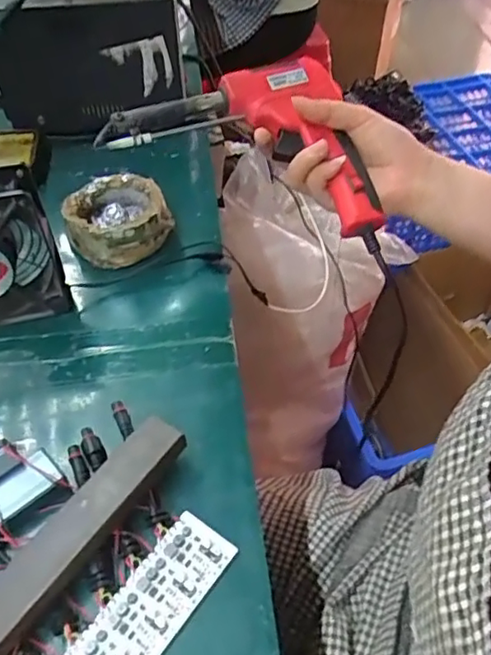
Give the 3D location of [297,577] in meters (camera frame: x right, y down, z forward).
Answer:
(0.040, 0.190, 0.462)

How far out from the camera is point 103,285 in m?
0.504

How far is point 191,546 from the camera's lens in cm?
36.4

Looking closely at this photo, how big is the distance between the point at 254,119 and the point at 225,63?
0.903 meters

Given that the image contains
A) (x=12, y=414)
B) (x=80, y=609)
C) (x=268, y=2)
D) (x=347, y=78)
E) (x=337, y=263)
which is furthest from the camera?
(x=347, y=78)

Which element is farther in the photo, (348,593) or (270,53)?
(270,53)

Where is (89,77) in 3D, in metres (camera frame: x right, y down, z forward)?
(-0.156, -0.250, 0.602)

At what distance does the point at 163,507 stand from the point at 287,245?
0.469 meters

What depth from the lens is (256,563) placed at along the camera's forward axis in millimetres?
359

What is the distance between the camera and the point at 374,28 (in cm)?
207.2

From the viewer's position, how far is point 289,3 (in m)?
1.264

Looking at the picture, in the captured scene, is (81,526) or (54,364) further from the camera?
(54,364)

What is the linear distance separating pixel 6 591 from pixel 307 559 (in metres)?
0.225

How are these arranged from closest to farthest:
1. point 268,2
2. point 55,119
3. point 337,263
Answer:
point 55,119 → point 337,263 → point 268,2

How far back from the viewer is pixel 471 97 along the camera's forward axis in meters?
1.339

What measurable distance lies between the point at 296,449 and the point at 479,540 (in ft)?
2.393

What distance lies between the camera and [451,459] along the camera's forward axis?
0.273 m

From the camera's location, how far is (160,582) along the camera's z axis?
1.152 feet

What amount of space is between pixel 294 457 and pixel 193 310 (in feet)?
1.720

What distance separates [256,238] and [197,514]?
17.42 inches

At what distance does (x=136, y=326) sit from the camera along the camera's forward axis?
1.583 feet

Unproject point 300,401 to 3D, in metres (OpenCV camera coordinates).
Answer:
(0.083, 0.112, 0.915)

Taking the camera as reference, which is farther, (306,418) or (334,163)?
(306,418)
